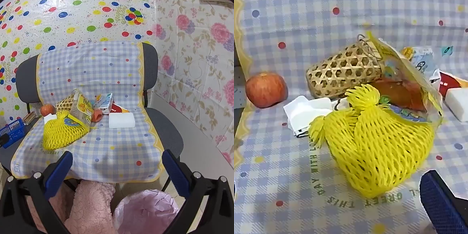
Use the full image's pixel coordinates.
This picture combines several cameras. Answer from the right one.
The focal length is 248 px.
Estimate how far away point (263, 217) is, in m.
0.279
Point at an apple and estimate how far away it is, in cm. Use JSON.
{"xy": [266, 88], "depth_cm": 46.9}
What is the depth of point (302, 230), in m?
0.260
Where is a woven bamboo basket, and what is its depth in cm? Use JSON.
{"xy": [344, 70], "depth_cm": 43.9}
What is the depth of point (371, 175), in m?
0.264
